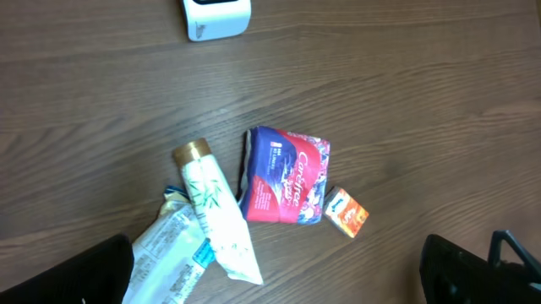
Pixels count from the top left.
Prompt: Does the white Pantene bottle measure less than 0.023m from side to side?
A. No
B. Yes
Response: A

Prompt: Estimate how far from the lens the orange packet is.
A. 1.573m
B. 0.457m
C. 0.848m
D. 2.916m
Response: B

Prompt: length the white Pantene bottle please
A. 0.040m
B. 0.117m
C. 0.198m
D. 0.069m
Response: C

